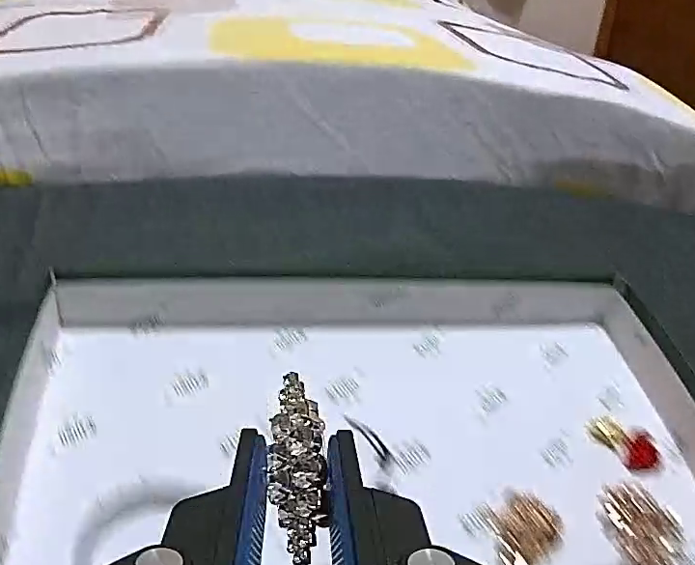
Given the gold clusters at (525, 527) and the white-lined green tray at (693, 420), the farther one from the lens is the white-lined green tray.
The z-distance from the camera to the spot at pixel (190, 465) is 23.6cm.
Measured point to point, the gold clusters at (525, 527) and the spot at pixel (40, 382) are 22.7cm apart.
The depth of the sparkling silver rhinestone brooch at (295, 465) is 12.1cm.
